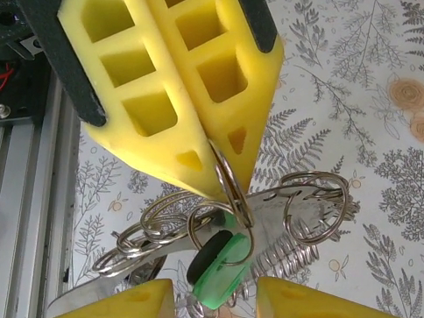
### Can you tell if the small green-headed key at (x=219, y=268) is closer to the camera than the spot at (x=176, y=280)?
Yes.

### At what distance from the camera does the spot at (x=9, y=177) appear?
0.307 metres.

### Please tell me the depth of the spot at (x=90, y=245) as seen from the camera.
0.274 metres.

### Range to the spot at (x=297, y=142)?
0.311 metres.

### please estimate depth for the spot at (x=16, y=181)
0.304 metres.

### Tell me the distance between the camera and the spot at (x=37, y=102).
0.333 metres.

